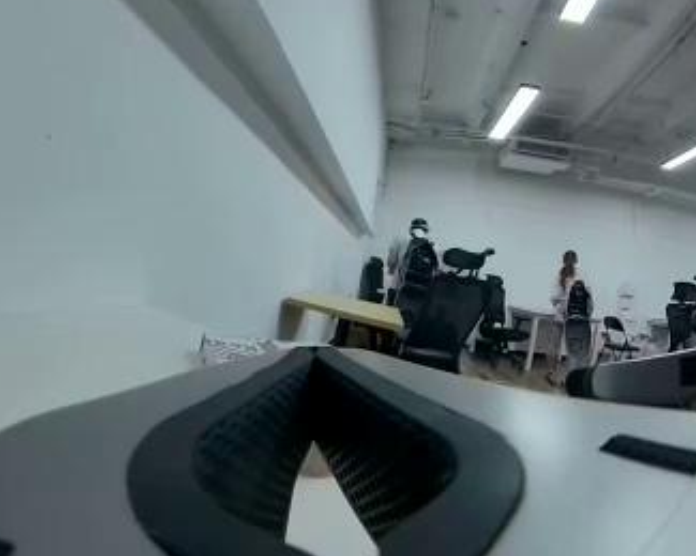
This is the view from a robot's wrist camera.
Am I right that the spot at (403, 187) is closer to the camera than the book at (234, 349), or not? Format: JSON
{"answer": false}

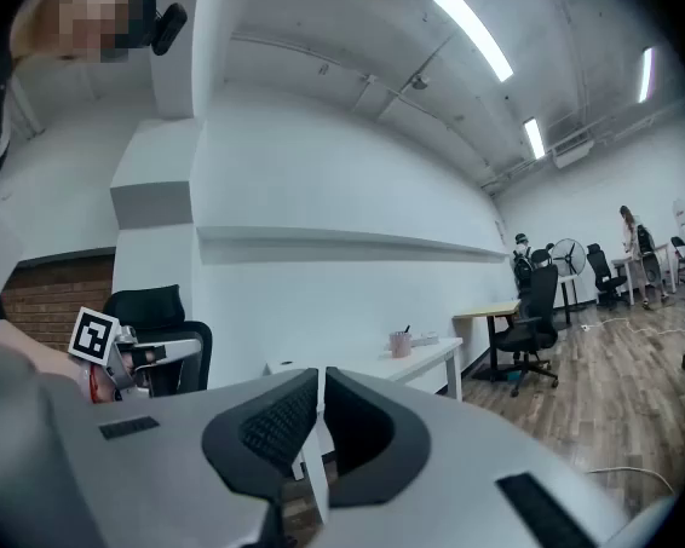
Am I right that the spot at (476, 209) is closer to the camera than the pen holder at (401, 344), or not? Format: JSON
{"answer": false}

